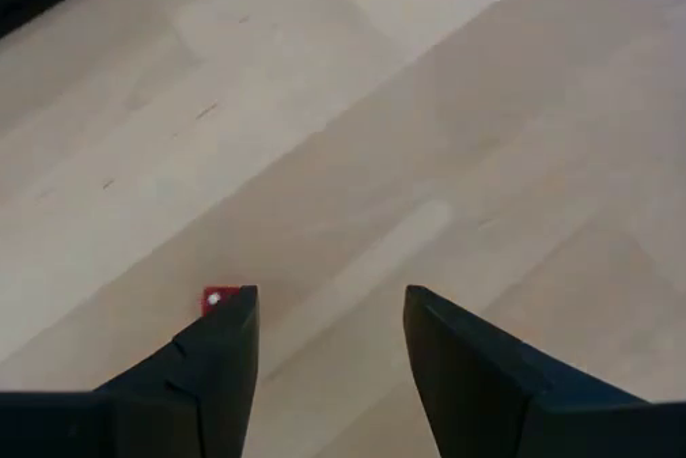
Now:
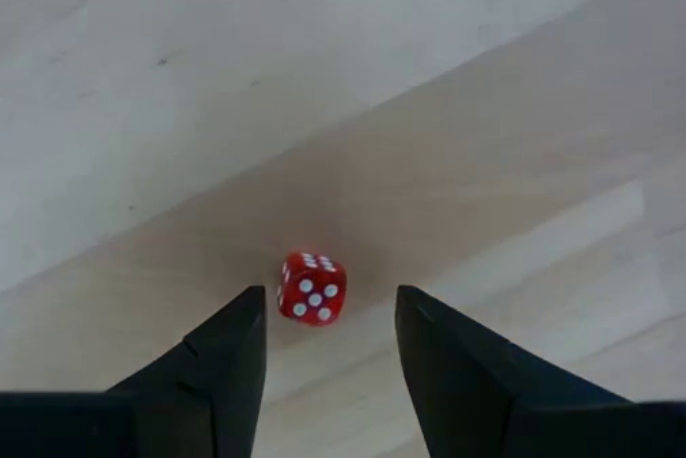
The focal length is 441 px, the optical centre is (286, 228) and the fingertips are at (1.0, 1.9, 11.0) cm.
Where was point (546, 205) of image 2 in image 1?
[380, 224]
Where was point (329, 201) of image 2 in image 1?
[231, 246]
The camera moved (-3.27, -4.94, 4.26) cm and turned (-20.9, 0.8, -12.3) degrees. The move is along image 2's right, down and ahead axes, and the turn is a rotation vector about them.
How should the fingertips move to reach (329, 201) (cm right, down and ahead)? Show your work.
Same point in image 1: (231, 246)
Lens distortion: small
Without the rotation = (231, 246) rotated by (20.9, -0.8, 12.3) degrees = (237, 67)
Disparity in y = 67 − 201 = -134 px
Pixels from centre = 67 − 228 = -161 px
Depth = (focal length × move down − pixels from centre × move ahead) / disparity = (441 × (-4.94) − (-161) × 4.26) / (-134) = (-2178.54 − (-685.86)) / (-134) = -1492.68 / (-134) = 11.1 cm
Right of the camera = (x − centre x) × depth / focal length = (329 − 286) × 11.1 / 441 = 1.1 cm
Down from the camera = (y − centre y) × depth / focal length = (201 − 228) × 11.1 / 441 = -0.7 cm
Offset = (right, down, depth) − fingertips = (1.1, -0.7, 11.1) − (1.0, 1.9, 11.0) = (0.1, -2.6, 0.1) cm
Between the fingers? no
